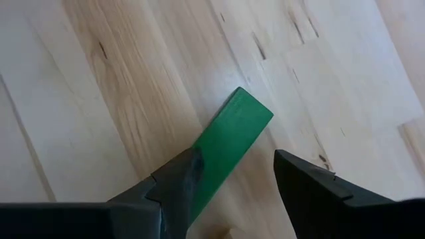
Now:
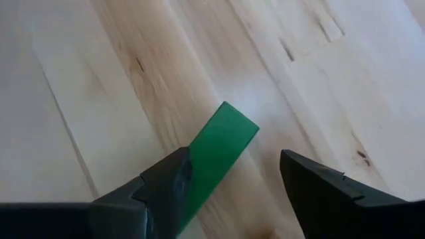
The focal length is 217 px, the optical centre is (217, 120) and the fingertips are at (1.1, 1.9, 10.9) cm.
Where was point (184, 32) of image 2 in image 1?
[153, 16]
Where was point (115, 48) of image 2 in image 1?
[74, 27]
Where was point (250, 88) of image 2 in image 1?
[218, 84]
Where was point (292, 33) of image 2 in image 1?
[266, 30]
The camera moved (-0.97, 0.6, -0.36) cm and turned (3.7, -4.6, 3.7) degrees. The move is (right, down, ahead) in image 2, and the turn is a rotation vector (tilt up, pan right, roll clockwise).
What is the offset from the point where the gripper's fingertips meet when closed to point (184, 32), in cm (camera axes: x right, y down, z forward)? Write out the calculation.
In image 1: (153, 16)
Lens distortion: small
Without the rotation = (153, 16) rotated by (-3.7, 4.6, -3.7) degrees = (167, 38)
Shift in x = 167 - 184 = -17 px
Pixels from centre = 167 - 217 = -50 px
Depth = (focal length × move right - pixels from centre × move ahead) / shift = (217 × (-0.97) - (-50) × (-0.36)) / (-17) = (-210.49 - 18) / (-17) = -228.49 / (-17) = 13.4 cm
Right of the camera = (x - centre x) × depth / focal length = (184 - 217) × 13.4 / 217 = -2.0 cm
Down from the camera = (y - centre y) × depth / focal length = (32 - 120) × 13.4 / 217 = -5.4 cm
Offset = (right, down, depth) - fingertips = (-2.0, -5.4, 13.4) - (1.1, 1.9, 10.9) = (-3.1, -7.3, 2.5) cm
Between the fingers? no
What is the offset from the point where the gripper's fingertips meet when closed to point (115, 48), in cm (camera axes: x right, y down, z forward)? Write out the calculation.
In image 1: (74, 27)
Lens distortion: small
Without the rotation = (74, 27) rotated by (-3.7, 4.6, -3.7) degrees = (96, 55)
Shift in x = 96 - 115 = -19 px
Pixels from centre = 96 - 217 = -121 px
Depth = (focal length × move right - pixels from centre × move ahead) / shift = (217 × (-0.97) - (-121) × (-0.36)) / (-19) = (-210.49 - 43.56) / (-19) = -254.05 / (-19) = 13.4 cm
Right of the camera = (x - centre x) × depth / focal length = (115 - 217) × 13.4 / 217 = -6.3 cm
Down from the camera = (y - centre y) × depth / focal length = (48 - 120) × 13.4 / 217 = -4.4 cm
Offset = (right, down, depth) - fingertips = (-6.3, -4.4, 13.4) - (1.1, 1.9, 10.9) = (-7.4, -6.3, 2.5) cm
Between the fingers? no
